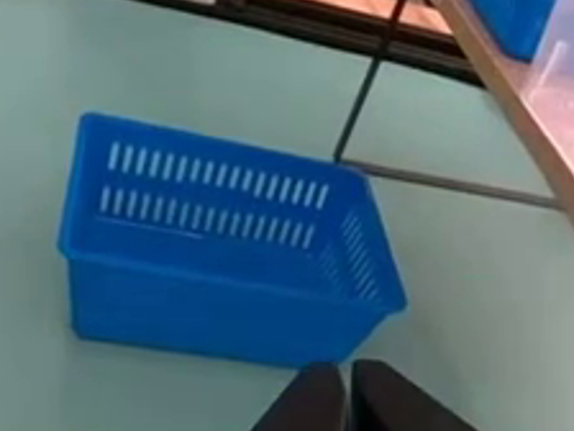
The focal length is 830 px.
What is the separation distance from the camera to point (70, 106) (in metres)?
0.524

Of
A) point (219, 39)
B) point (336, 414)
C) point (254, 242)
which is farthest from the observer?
point (219, 39)

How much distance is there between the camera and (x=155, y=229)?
0.450 m

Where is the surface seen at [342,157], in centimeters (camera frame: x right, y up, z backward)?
(3.7, 3.9, -57.6)

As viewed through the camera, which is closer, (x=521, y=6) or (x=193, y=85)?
(x=521, y=6)

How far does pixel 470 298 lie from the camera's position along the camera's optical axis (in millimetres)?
486

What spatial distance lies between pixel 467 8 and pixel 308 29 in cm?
29.1

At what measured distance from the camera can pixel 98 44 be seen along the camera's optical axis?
60.1cm

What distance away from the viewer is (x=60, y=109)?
0.519 metres

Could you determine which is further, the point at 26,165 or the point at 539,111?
the point at 26,165

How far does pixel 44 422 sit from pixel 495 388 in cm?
22.5

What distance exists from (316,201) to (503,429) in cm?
15.3

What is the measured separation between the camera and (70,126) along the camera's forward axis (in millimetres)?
505

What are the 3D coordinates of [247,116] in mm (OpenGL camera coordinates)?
(-28, 67, -581)

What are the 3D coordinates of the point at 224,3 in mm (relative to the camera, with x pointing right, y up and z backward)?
(-52, 172, -696)

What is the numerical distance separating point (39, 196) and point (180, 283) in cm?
13.8

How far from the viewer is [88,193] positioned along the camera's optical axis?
0.424 m

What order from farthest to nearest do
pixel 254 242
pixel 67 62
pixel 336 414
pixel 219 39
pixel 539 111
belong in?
pixel 219 39, pixel 67 62, pixel 254 242, pixel 539 111, pixel 336 414

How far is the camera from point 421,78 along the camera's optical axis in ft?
2.386

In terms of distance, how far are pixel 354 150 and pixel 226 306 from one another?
25.6 cm

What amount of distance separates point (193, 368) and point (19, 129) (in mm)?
198

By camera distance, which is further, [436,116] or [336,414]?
[436,116]

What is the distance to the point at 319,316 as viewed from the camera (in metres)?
0.364
